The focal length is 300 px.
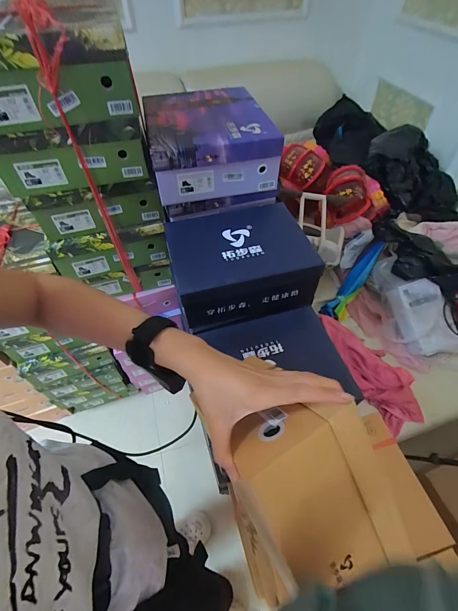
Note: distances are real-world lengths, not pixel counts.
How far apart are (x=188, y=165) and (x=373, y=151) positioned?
965mm

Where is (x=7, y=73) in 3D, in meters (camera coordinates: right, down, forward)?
(-0.327, -0.342, 0.441)

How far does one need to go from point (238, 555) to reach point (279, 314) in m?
0.977

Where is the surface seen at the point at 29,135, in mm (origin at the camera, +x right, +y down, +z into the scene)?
(-344, -293, 517)

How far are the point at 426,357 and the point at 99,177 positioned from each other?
1.082 meters

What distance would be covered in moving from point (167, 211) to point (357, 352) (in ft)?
2.354

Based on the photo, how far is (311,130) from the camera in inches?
62.61

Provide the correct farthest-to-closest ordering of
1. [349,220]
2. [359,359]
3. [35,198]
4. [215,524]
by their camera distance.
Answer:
[349,220]
[215,524]
[359,359]
[35,198]

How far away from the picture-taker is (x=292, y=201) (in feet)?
4.563

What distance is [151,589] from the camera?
1.138 feet

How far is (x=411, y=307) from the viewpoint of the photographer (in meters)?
0.988

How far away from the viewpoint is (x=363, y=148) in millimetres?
1320

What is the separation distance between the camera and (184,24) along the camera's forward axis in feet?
4.584

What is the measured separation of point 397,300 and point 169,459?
3.329 feet

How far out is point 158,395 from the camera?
1.380 m

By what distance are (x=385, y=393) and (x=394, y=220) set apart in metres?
0.718

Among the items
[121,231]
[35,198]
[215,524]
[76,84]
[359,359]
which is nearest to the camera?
[76,84]

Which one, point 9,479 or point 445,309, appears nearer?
point 9,479

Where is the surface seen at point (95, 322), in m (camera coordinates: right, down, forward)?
(-0.153, 0.019, 0.341)

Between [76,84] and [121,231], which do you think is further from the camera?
[121,231]

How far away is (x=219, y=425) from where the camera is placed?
28.2 cm

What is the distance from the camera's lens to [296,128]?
1.570 m

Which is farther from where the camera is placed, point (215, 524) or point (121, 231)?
point (215, 524)
